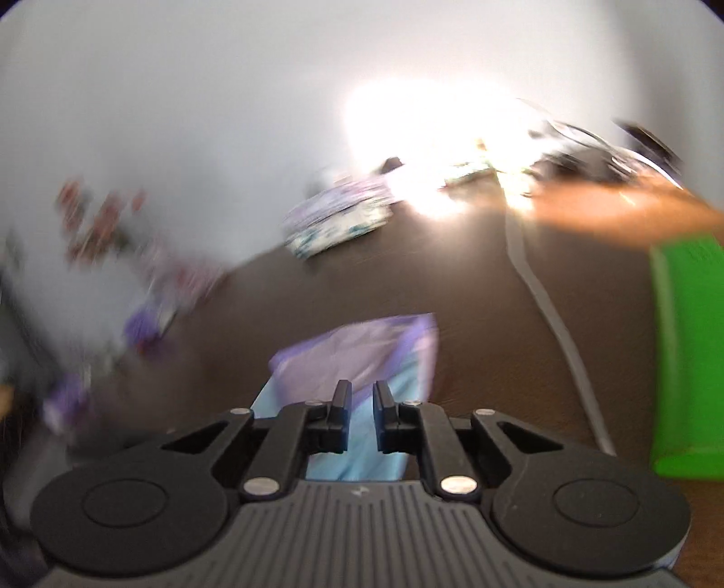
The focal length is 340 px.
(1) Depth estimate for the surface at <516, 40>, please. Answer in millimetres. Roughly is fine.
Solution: 475mm.
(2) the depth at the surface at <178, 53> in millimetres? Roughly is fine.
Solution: 611mm.
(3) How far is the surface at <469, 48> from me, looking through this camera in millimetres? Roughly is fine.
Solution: About 518mm.
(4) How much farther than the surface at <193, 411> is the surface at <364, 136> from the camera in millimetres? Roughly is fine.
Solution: It's 344mm deeper.
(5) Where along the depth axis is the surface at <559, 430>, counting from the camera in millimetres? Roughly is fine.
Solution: Depth: 144mm.
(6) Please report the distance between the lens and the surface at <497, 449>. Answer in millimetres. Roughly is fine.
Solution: Looks like 67mm.
